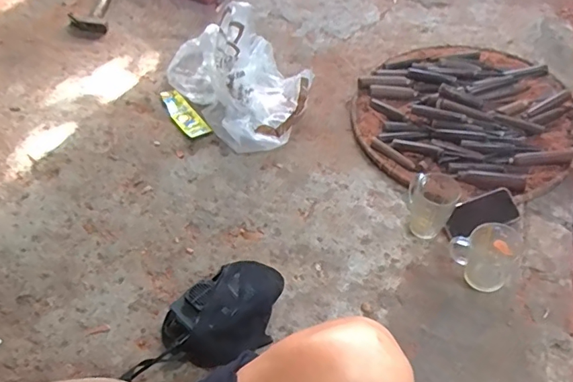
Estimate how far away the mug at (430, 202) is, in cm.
90.7
